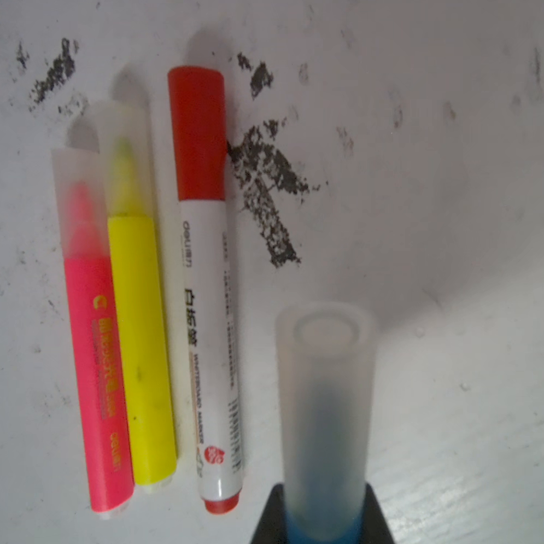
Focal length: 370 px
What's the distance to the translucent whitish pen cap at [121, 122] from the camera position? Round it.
Its depth is about 13 centimeters.
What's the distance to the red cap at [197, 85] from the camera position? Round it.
Its depth is about 12 centimeters.
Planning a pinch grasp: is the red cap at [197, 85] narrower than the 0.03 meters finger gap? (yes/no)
Yes.
